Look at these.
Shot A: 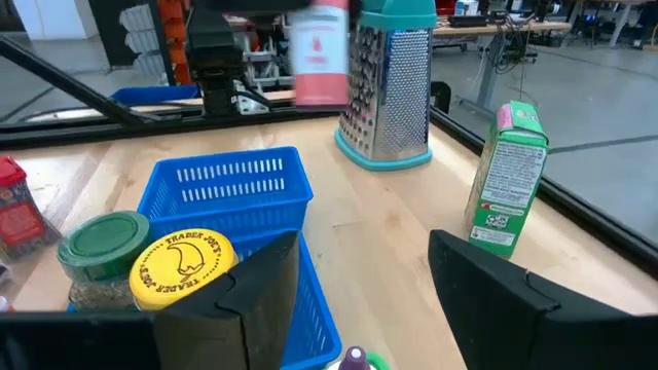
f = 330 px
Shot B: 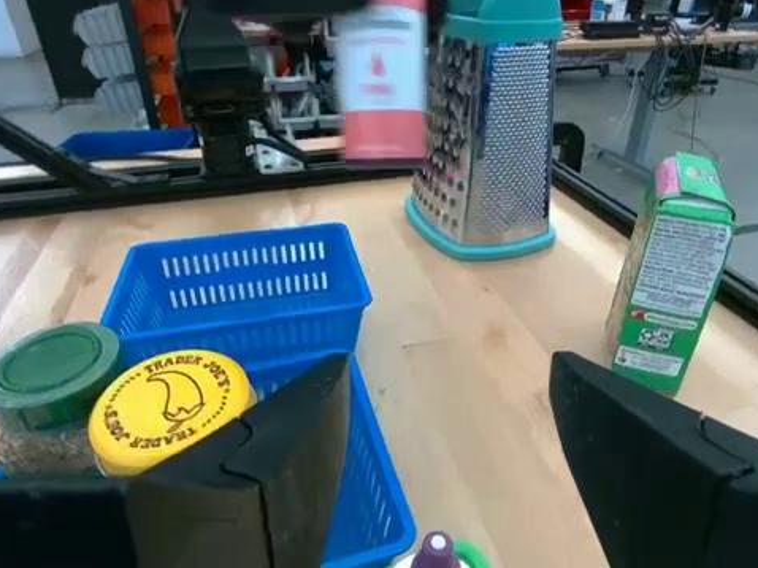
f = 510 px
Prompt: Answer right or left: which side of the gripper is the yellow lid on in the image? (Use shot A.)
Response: left

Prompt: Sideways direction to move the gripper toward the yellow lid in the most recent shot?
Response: left

